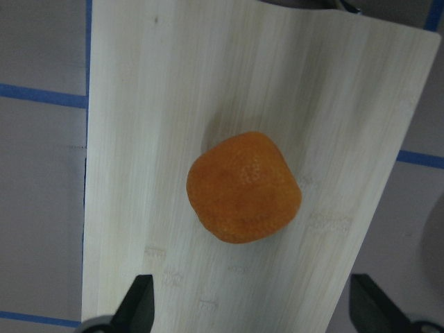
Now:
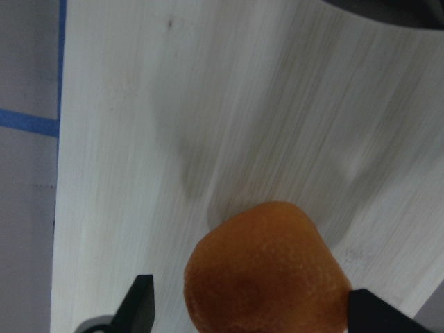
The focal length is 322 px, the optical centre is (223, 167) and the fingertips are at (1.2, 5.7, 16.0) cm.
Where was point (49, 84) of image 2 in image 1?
[80, 71]
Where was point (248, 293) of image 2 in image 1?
[226, 179]
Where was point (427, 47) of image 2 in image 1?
[322, 20]
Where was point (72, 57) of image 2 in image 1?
[95, 47]
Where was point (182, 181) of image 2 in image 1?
[174, 129]
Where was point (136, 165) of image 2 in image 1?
[141, 120]
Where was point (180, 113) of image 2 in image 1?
[168, 79]
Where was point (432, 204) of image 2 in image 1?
[354, 133]
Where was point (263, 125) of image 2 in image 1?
[224, 83]
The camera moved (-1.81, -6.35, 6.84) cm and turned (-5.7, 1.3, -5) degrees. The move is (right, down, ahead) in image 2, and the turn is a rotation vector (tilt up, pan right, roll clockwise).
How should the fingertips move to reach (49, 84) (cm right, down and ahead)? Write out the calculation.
Same point in image 1: (80, 71)
Lens distortion: small
Corrected for the turn = (80, 71) rotated by (5.7, -1.3, 5) degrees = (76, 20)
Parallax in y = 20 - 84 = -64 px
Pixels from centre = 20 - 167 = -147 px
Depth = (focal length * move down - pixels from centre * move ahead) / parallax = (322 * (-6.35) - (-147) * 6.84) / (-64) = (-2044.7 - (-1005.48)) / (-64) = -1039.22 / (-64) = 16.2 cm
Right of the camera = (x - centre x) * depth / focal length = (49 - 223) * 16.2 / 322 = -8.8 cm
Down from the camera = (y - centre y) * depth / focal length = (84 - 167) * 16.2 / 322 = -4.2 cm
Offset = (right, down, depth) - fingertips = (-8.8, -4.2, 16.2) - (1.2, 5.7, 16.0) = (-10.0, -9.9, 0.2) cm
Would closing now pinch that exact spot? no
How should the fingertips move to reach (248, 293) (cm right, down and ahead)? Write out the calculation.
Same point in image 1: (226, 179)
Lens distortion: small
Corrected for the turn = (226, 179) rotated by (5.7, -1.3, 5) degrees = (219, 147)
Parallax in y = 147 - 293 = -146 px
Pixels from centre = 147 - 167 = -20 px
Depth = (focal length * move down - pixels from centre * move ahead) / parallax = (322 * (-6.35) - (-20) * 6.84) / (-146) = (-2044.7 - (-136.8)) / (-146) = -1907.9 / (-146) = 13.1 cm
Right of the camera = (x - centre x) * depth / focal length = (248 - 223) * 13.1 / 322 = 1.0 cm
Down from the camera = (y - centre y) * depth / focal length = (293 - 167) * 13.1 / 322 = 5.1 cm
Offset = (right, down, depth) - fingertips = (1.0, 5.1, 13.1) - (1.2, 5.7, 16.0) = (-0.2, -0.6, -2.9) cm
Would closing now pinch that exact spot? maybe
